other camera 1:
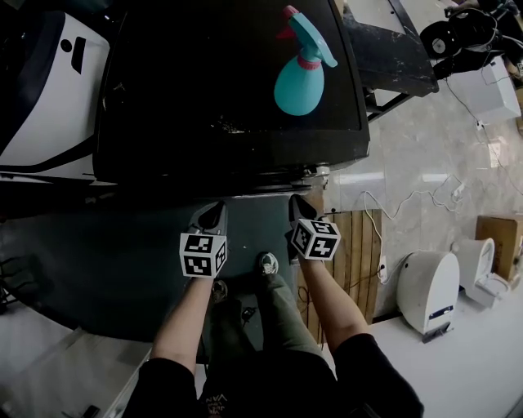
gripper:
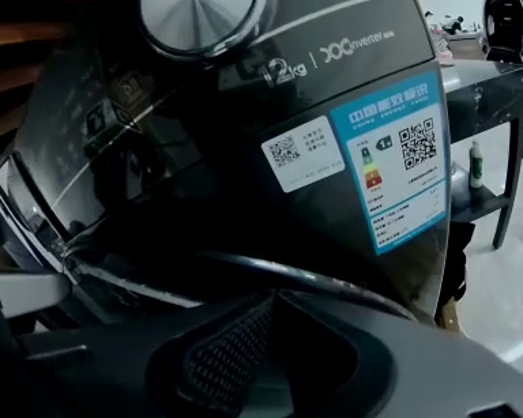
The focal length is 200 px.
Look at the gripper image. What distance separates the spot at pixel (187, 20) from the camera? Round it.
7 centimeters

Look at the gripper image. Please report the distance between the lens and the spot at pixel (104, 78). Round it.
10 centimeters

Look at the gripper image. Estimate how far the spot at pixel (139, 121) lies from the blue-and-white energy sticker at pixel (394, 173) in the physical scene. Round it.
16 centimeters

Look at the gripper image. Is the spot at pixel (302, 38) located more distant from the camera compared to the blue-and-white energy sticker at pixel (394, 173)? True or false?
False

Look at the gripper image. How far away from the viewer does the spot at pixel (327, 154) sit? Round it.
11 centimeters

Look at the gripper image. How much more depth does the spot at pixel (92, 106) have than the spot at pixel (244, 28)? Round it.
4 centimeters

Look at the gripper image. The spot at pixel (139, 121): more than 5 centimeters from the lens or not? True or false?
True

